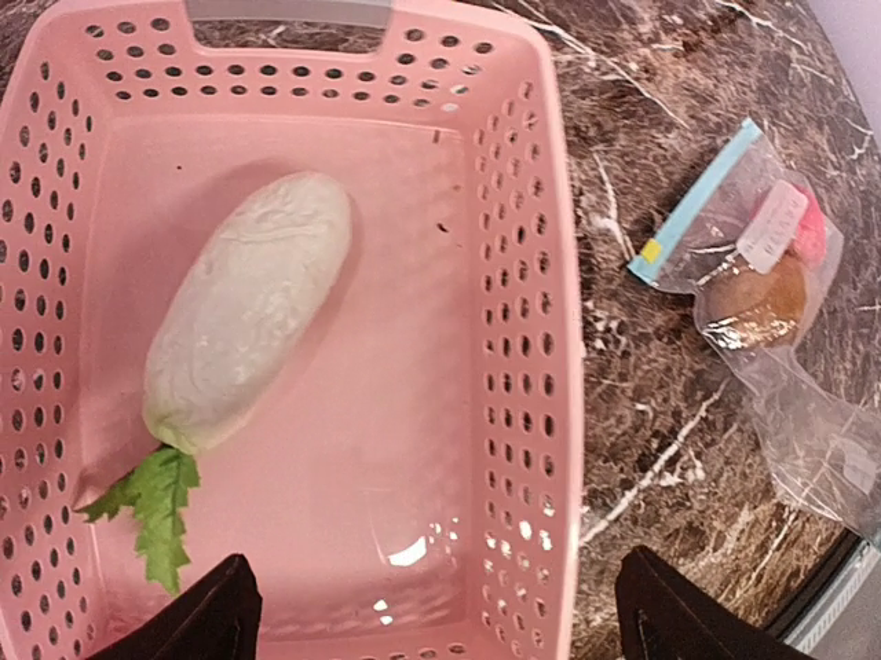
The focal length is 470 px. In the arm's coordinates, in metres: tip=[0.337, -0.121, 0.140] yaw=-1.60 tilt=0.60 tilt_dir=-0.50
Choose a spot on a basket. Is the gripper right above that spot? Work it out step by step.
Basket: at (395, 494)
Going straight down, the gripper lands at: (358, 478)
Offset right in the picture ≈ 0.017 m
Offset up in the picture ≈ -0.009 m
Picture right, in the arm's axes = (cos(yaw), sin(yaw)) = (cos(-1.60), sin(-1.60)) = (-0.029, -1.000)
Picture up, in the arm's axes = (-sin(yaw), cos(yaw)) = (1.000, -0.029)
Move = offset right * picture right + offset up * picture up = 0.017 * (-0.029, -1.000) + (-0.009) * (1.000, -0.029) = (-0.009, -0.017) m
New position = tip + move = (0.337, -0.121) + (-0.009, -0.017) = (0.328, -0.138) m
Distance to move = sqrt((-0.009)^2 + (-0.017)^2) = 0.019 m
Lined up (within 0.02 m)? 0.019 < 0.02, so yes
